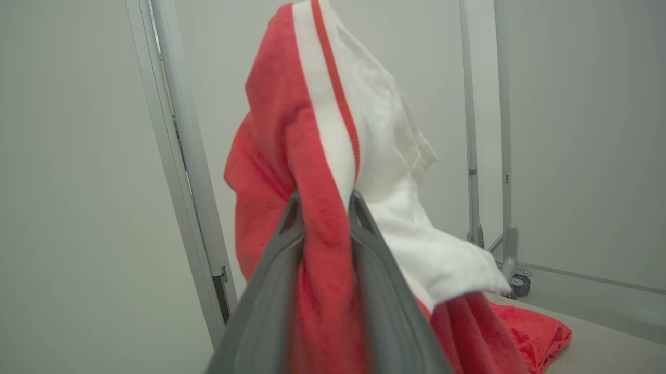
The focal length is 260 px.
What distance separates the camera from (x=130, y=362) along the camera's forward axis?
0.396 metres

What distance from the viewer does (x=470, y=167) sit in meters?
1.033

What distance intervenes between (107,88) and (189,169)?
0.162m

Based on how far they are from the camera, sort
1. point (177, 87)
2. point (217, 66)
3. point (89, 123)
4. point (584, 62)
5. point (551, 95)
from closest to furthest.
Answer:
point (89, 123), point (177, 87), point (217, 66), point (584, 62), point (551, 95)

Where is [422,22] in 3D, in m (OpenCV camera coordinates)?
(0.278, -0.494, 0.781)

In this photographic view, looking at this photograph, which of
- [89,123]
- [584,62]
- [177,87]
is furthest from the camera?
[584,62]

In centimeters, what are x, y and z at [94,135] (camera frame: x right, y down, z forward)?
(-34.3, -6.6, 35.4)

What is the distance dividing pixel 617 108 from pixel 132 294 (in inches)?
47.21

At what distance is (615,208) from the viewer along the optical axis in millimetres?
693

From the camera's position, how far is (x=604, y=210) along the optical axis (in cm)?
70.9

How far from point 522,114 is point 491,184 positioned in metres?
0.348

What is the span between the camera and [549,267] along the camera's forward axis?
2.772 feet

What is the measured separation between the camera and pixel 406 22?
28.93 inches

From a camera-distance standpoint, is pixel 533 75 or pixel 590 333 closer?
pixel 590 333

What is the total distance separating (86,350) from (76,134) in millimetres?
323

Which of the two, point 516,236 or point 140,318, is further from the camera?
point 516,236

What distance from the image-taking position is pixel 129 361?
39.5 centimetres

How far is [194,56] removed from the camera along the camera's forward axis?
0.426 m

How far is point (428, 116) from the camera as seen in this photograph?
2.739 feet

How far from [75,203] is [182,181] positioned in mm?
141

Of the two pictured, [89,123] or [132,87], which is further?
[132,87]

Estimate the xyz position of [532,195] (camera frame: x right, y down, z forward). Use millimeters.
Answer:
(664, 50, 836)

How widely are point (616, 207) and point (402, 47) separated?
2.510ft
